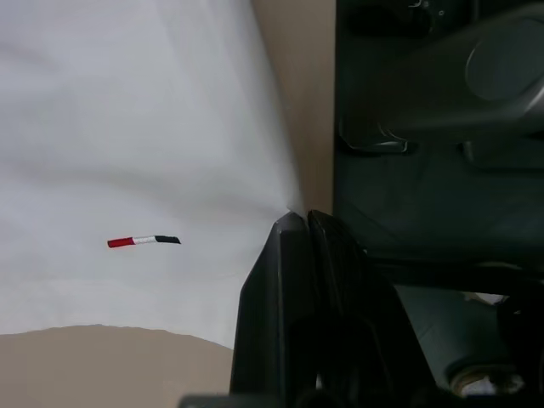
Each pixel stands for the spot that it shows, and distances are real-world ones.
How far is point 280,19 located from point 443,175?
822mm

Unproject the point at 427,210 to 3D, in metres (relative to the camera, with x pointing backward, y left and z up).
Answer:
(-0.828, -0.388, -0.012)

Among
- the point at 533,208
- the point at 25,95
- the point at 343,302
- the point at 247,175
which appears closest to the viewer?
the point at 343,302

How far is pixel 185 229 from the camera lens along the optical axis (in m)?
0.12

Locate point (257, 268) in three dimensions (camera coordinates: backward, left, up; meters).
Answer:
(-0.074, 0.003, -0.014)

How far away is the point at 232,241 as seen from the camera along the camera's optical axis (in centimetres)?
11.0

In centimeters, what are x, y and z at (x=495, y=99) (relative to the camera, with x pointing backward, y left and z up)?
(-26.0, -17.7, 8.4)

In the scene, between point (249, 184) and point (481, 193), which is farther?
point (481, 193)

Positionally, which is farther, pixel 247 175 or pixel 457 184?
pixel 457 184

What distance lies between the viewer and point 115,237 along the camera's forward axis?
13.7cm

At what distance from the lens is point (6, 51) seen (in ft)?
0.47

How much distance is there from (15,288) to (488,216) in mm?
940

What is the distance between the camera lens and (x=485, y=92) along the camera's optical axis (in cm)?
26.5

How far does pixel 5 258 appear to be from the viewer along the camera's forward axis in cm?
16.5

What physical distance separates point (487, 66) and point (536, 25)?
0.04 m

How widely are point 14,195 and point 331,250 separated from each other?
0.15 meters

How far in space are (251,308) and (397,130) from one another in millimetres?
354

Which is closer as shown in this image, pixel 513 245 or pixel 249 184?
pixel 249 184

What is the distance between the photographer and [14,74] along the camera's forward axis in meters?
0.14

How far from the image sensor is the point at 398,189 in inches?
32.41

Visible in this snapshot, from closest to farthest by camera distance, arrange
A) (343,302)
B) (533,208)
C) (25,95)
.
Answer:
(343,302)
(25,95)
(533,208)

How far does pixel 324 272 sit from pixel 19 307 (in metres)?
0.18

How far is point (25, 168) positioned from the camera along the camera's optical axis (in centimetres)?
14.7
